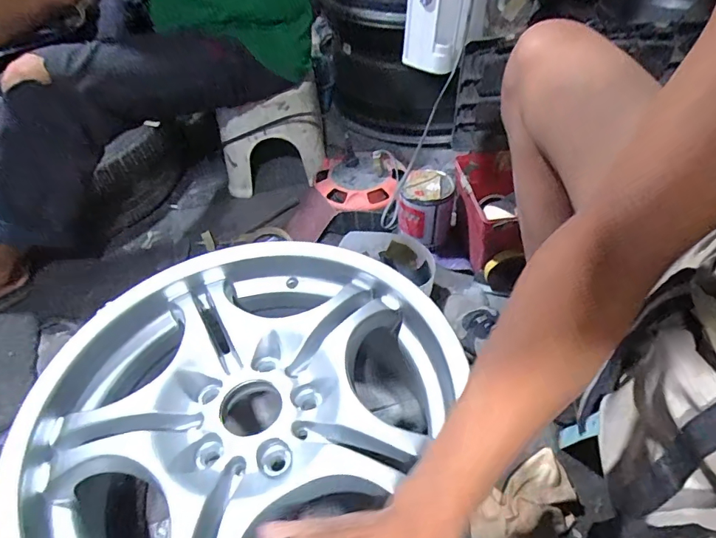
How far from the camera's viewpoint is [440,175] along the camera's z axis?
0.84 m

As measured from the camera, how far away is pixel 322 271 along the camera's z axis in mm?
620

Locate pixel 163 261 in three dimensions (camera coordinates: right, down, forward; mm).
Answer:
(-411, -15, 954)

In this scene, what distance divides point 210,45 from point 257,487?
682 mm

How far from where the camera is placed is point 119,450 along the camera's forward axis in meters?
0.44

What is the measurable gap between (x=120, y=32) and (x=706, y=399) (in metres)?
1.25

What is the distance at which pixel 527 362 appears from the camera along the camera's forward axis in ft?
1.03

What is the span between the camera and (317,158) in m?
1.03

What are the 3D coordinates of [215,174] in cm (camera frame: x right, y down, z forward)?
(-33.0, -21.9, 105.0)

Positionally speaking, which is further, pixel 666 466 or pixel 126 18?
pixel 126 18

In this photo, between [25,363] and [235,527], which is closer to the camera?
[235,527]

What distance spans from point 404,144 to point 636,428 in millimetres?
904

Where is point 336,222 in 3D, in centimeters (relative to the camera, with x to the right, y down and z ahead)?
(-4.3, -9.0, 88.5)

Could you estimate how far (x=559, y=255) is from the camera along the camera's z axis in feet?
1.04

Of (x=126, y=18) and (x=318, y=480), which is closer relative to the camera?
(x=318, y=480)

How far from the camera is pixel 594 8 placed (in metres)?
1.47

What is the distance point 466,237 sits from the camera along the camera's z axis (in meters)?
0.95

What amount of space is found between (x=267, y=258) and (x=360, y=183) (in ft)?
1.15

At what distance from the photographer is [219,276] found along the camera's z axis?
0.62 metres

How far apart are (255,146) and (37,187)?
1.314ft

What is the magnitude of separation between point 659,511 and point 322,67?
1334 millimetres

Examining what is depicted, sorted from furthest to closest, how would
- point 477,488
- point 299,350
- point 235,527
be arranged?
1. point 299,350
2. point 235,527
3. point 477,488

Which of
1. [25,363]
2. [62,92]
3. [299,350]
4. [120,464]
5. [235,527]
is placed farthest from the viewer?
[25,363]
